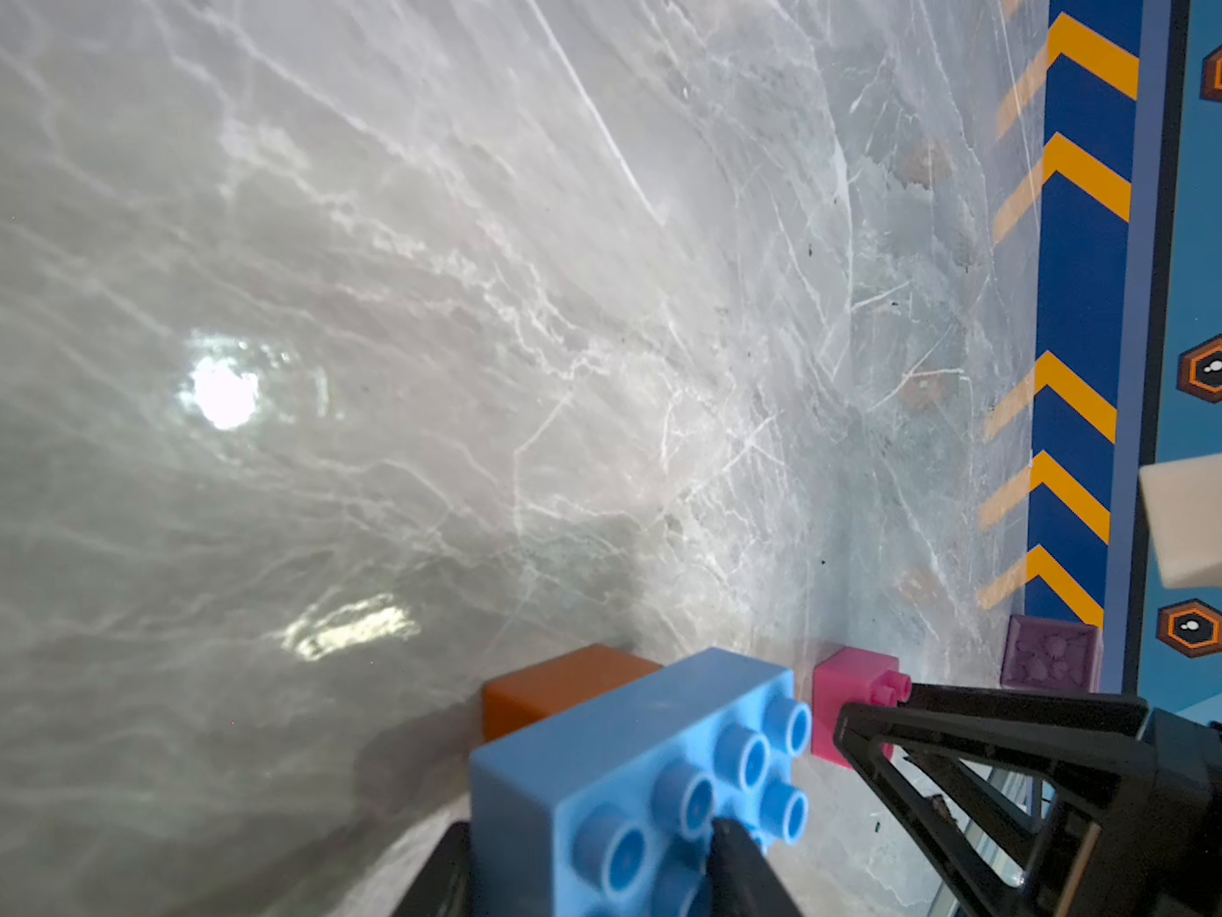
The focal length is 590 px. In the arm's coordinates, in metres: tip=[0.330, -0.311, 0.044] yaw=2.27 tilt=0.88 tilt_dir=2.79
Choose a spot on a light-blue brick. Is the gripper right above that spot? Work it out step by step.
Light-blue brick: pixel (595, 758)
Going straight down, the gripper lands at: (598, 852)
Gap right in the image ≈ -0.008 m
Gap up in the image ≈ 0.020 m
Image right, in the arm's axes = (cos(yaw), sin(yaw)) = (cos(2.27), sin(2.27)) = (-0.644, 0.765)
Image up, in the arm's axes = (-sin(yaw), cos(yaw)) = (-0.765, -0.644)
Move = gap right · image right + gap up · image up = -0.008 · (-0.644, 0.765) + 0.020 · (-0.765, -0.644) = (-0.010, -0.019) m
Goal = tip + move = (0.330, -0.311) + (-0.010, -0.019) = (0.320, -0.330) m
Length of the move = √((-0.010)² + (-0.019)²) = 0.021 m
Lined up (within 0.02 m)? 0.021 ≥ 0.02, so no
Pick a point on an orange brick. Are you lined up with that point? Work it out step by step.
Orange brick: pixel (558, 683)
Going straight down, the gripper lands at: (598, 852)
Gap right in the image ≈ 0.008 m (as if seen from straight overhead; perspective puts the point's pixel left of the landing spot)
Gap up in the image ≈ 0.019 m
Image right, in the arm's axes = (cos(yaw), sin(yaw)) = (cos(2.27), sin(2.27)) = (-0.644, 0.765)
Image up, in the arm's axes = (-sin(yaw), cos(yaw)) = (-0.765, -0.644)
Move = gap right · image right + gap up · image up = 0.008 · (-0.644, 0.765) + 0.019 · (-0.765, -0.644) = (-0.020, -0.006) m
Goal = tip + move = (0.330, -0.311) + (-0.020, -0.006) = (0.310, -0.317) m
Length of the move = √((-0.020)² + (-0.006)²) = 0.021 m
Lined up (within 0.02 m)? 0.021 ≥ 0.02, so no
